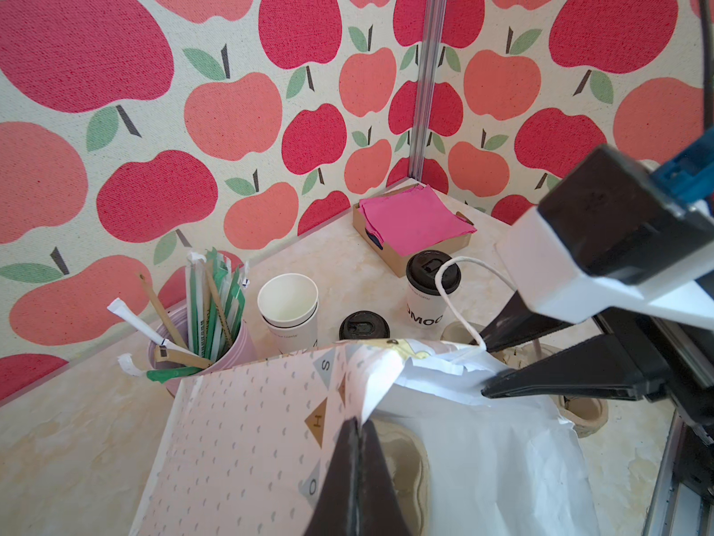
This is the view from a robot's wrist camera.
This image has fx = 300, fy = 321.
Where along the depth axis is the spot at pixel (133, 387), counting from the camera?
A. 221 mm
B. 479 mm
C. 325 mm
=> B
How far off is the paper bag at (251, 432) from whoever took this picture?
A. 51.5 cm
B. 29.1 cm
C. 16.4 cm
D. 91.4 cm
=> C
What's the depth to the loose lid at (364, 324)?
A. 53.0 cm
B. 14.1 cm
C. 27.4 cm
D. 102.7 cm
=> A
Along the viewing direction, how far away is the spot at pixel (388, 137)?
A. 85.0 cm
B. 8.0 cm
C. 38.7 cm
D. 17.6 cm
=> A
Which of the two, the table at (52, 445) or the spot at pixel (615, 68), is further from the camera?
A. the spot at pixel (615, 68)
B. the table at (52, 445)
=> A
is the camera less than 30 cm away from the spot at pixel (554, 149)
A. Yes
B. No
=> B
